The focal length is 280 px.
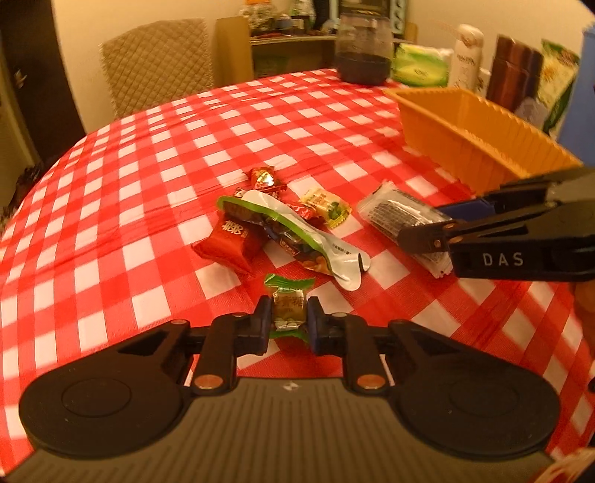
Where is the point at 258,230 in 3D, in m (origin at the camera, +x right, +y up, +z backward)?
(-0.022, 0.003, -0.197)

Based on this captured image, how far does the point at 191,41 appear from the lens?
2.724 ft

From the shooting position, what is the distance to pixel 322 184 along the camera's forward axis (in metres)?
0.265

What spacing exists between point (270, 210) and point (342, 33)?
0.489 meters

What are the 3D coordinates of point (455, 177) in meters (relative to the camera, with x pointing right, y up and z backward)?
(0.191, 0.065, -0.273)

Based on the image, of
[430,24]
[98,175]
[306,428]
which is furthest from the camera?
[430,24]

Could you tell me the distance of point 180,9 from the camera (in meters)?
0.850

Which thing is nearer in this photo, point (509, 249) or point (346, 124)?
point (509, 249)

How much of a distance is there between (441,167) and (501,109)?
0.188 m

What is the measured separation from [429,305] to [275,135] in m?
0.271

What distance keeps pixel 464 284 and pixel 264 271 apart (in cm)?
15.3

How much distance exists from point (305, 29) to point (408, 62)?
26.03 inches

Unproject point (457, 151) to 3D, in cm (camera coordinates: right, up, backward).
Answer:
(17.7, 8.8, -24.6)

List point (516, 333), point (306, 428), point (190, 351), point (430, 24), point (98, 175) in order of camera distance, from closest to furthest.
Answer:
point (306, 428) < point (190, 351) < point (516, 333) < point (98, 175) < point (430, 24)

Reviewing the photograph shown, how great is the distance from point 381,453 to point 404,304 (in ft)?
0.491

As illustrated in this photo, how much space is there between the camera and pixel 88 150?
1.216ft

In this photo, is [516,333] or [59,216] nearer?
[516,333]

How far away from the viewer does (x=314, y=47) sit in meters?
1.242

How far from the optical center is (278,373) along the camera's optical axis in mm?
146

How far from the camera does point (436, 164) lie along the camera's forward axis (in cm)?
29.2

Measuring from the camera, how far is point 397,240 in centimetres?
18.7

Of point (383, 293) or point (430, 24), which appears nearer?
point (383, 293)

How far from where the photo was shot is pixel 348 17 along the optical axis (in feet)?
1.377
